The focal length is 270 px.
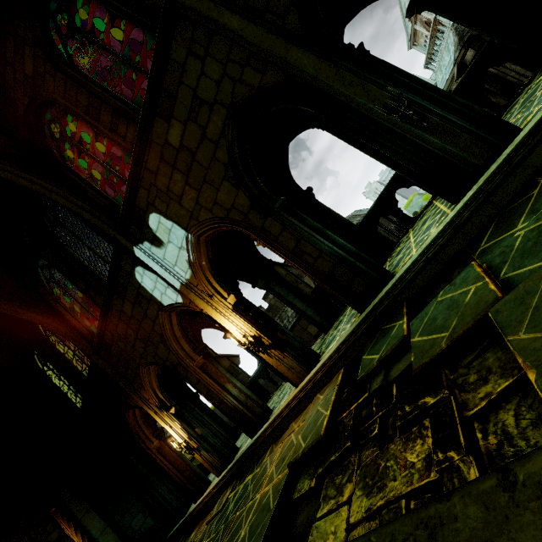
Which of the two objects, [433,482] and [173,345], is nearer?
[433,482]

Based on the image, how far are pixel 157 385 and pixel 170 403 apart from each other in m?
0.87

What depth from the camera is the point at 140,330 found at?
9430 millimetres

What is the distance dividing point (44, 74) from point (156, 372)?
10208 mm

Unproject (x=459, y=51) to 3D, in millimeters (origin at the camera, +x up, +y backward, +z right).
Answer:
(12734, -15703, 10919)

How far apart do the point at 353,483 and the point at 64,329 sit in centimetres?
1257

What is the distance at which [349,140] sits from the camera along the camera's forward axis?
17.8 ft

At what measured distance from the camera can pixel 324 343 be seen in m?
8.45

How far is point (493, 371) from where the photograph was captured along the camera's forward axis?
219 centimetres

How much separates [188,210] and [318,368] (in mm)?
4991

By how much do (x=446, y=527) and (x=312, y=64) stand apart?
5945 mm

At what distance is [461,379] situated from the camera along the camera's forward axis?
8.04ft

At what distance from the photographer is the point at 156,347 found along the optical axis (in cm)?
932

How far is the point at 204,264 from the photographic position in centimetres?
764

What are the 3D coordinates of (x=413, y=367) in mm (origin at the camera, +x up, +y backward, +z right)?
(-1009, -2846, 1498)

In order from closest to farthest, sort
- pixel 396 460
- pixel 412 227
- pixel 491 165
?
1. pixel 396 460
2. pixel 491 165
3. pixel 412 227

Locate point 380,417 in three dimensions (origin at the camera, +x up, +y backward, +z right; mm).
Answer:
(-1814, -3365, 1362)

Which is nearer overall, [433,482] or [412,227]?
[433,482]

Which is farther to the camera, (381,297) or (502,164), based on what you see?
(381,297)

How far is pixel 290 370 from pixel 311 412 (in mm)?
1672

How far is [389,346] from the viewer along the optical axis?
384 cm

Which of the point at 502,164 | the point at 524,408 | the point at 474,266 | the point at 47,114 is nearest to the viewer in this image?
the point at 524,408

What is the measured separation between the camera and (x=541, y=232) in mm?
2566
